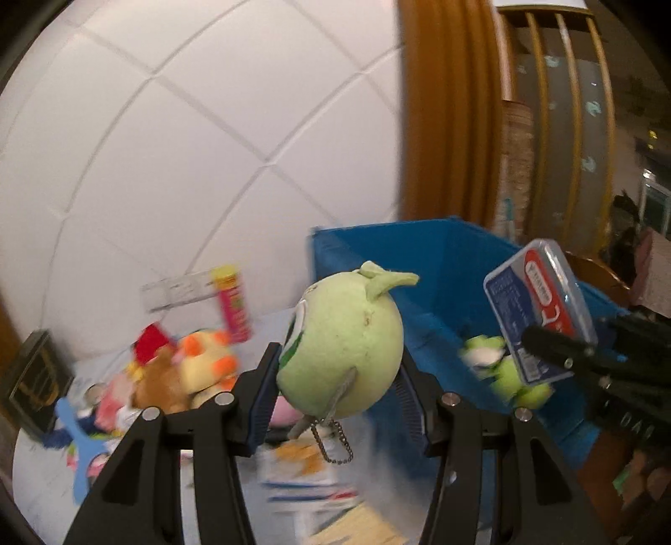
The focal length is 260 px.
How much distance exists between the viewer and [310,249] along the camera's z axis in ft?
1.725

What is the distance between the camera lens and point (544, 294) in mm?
106

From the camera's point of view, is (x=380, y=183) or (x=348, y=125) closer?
(x=348, y=125)

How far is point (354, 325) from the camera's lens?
3.45 inches

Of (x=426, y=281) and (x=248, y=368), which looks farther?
(x=426, y=281)

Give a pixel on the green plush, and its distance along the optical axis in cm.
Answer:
(340, 344), 8.5 cm

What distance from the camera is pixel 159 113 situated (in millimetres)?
413

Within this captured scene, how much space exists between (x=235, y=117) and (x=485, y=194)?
3.129 feet

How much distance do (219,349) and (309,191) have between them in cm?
48.6

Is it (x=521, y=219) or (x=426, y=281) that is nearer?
(x=426, y=281)

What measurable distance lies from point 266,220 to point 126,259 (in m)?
0.419

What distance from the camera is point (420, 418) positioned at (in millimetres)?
71

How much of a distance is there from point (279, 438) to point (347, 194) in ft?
2.234

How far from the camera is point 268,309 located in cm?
80.4

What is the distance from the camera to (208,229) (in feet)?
2.013

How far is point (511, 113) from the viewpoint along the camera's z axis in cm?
78.8

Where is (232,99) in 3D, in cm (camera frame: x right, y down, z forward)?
(-25.8, -46.2, 48.7)

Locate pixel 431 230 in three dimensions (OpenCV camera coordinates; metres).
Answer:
(0.257, -0.142, 0.645)
